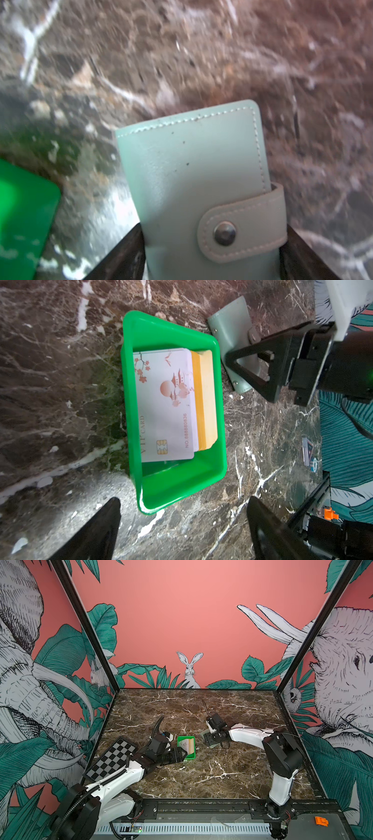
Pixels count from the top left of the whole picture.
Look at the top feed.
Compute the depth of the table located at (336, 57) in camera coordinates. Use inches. 3.8 inches
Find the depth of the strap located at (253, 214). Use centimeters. 7.7 centimeters
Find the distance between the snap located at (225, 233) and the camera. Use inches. 3.1 inches
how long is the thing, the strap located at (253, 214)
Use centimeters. 4.3 centimeters
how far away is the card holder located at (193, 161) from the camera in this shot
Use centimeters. 8.3 centimeters
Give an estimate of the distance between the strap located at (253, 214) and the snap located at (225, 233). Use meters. 0.015 meters
